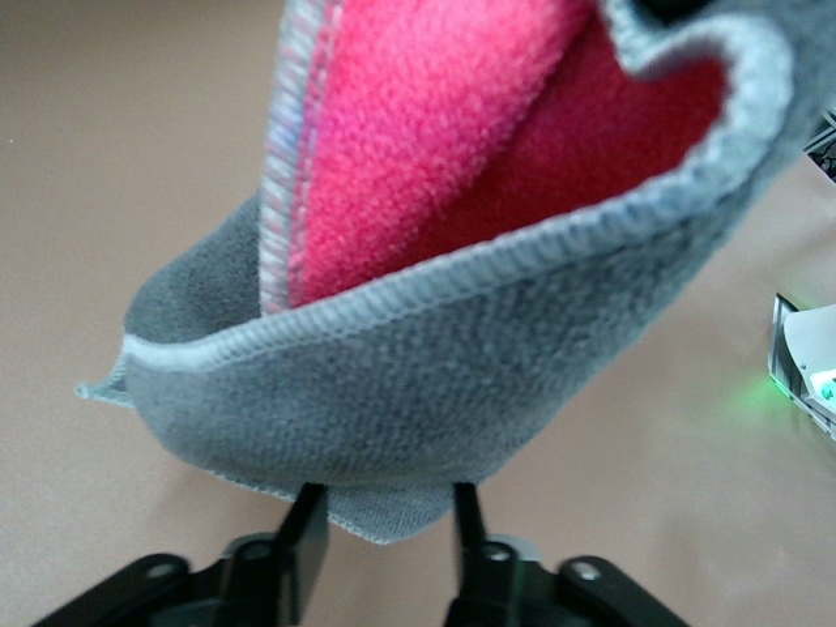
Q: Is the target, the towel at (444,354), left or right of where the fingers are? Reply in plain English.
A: Relative to the end effector, the towel at (444,354) falls on the right.
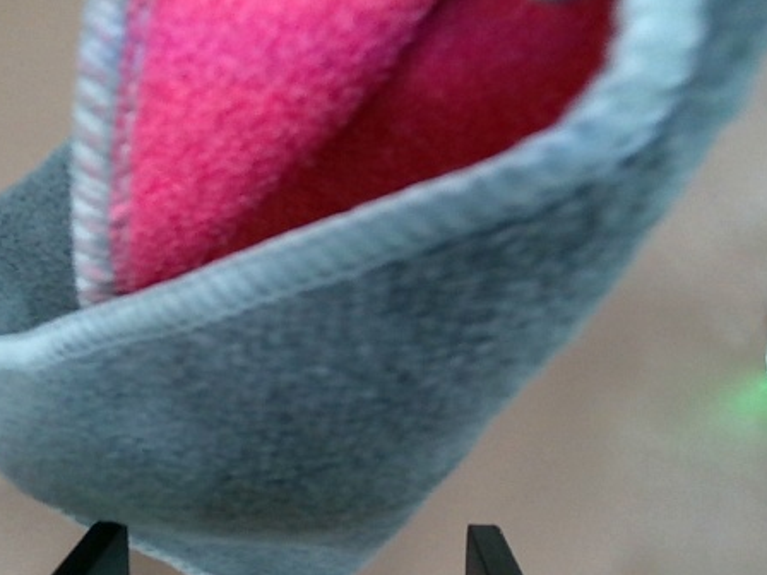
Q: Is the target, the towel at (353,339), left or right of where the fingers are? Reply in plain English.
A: Relative to the end effector, the towel at (353,339) falls on the right.
